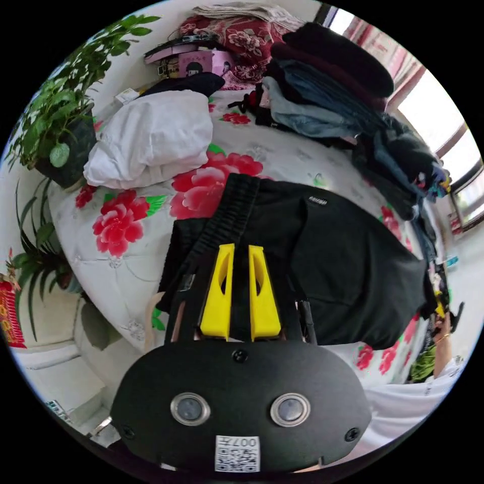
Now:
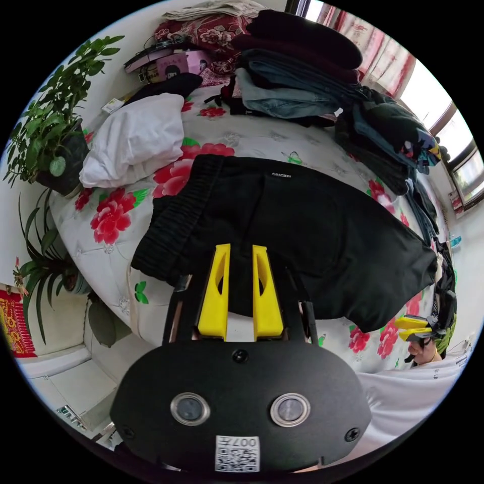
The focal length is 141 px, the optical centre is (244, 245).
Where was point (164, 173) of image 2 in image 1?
[185, 180]
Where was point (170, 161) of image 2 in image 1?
[193, 167]
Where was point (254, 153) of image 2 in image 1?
[282, 171]
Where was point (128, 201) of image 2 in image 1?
[140, 207]
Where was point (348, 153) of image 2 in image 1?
[364, 177]
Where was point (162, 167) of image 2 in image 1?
[182, 173]
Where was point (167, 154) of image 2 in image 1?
[193, 159]
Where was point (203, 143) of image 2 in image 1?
[229, 152]
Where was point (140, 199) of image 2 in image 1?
[155, 208]
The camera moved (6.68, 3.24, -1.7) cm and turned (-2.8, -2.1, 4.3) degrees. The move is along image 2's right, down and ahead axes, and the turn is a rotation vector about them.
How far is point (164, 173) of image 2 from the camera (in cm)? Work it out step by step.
Same point in image 1: (185, 180)
Lens distortion: too large to triangulate
Depth by eye ≈ 29.1 cm
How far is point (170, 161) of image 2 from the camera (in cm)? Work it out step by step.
Same point in image 1: (193, 167)
Lens distortion: too large to triangulate
Depth by eye ≈ 28.4 cm
